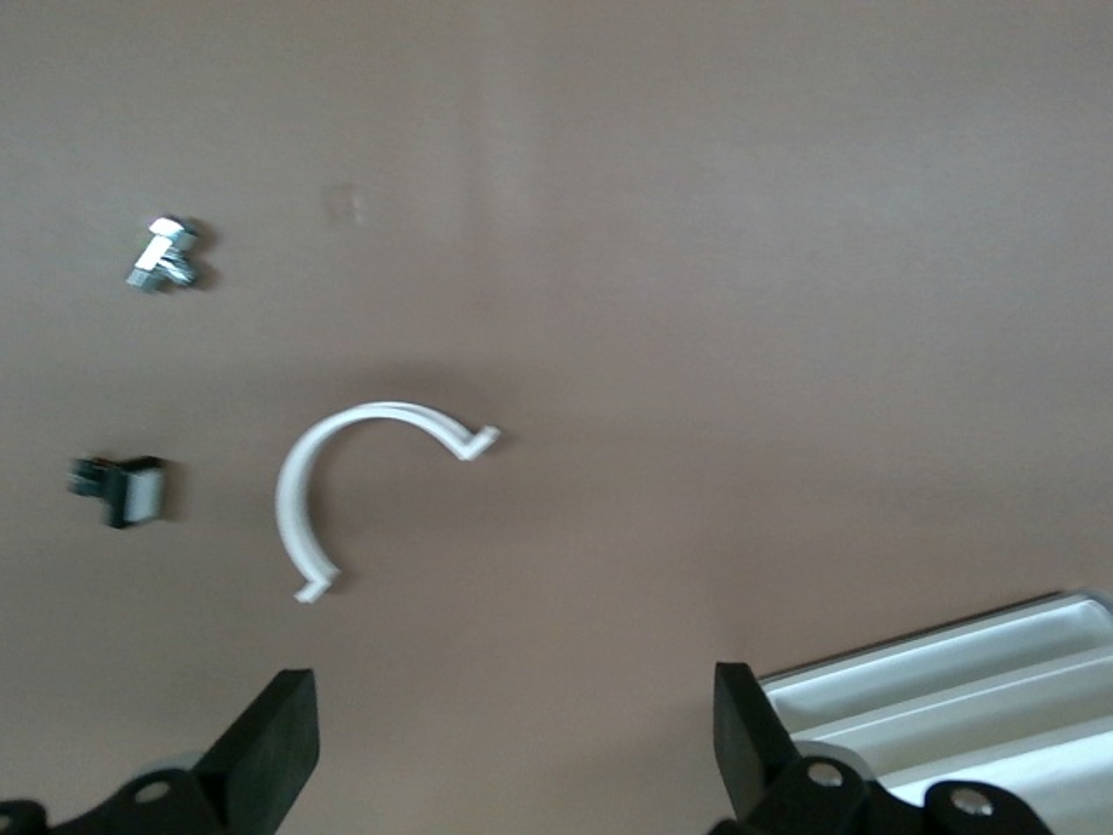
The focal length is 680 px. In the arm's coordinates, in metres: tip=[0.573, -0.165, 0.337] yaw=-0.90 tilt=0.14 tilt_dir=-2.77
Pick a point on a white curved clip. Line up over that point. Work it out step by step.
White curved clip: pixel (291, 496)
Spot straight below the gripper: (566, 407)
Offset right in the picture ~ -0.207 m
Offset up in the picture ~ -0.062 m
Picture right, in the arm's axes = (cos(yaw), sin(yaw)) = (cos(-0.90), sin(-0.90)) = (0.622, -0.783)
Picture up, in the arm's axes = (-sin(yaw), cos(yaw)) = (0.783, 0.622)
Move = offset right * picture right + offset up * picture up = -0.207 * (0.622, -0.783) + (-0.062) * (0.783, 0.622) = (-0.177, 0.124) m
Target = tip + move = (0.573, -0.165) + (-0.177, 0.124) = (0.396, -0.041) m
Length of the move = sqrt((-0.177)**2 + 0.124**2) = 0.216 m
Lined up to begin with (within 0.02 m)? 0.216 >= 0.02, so no
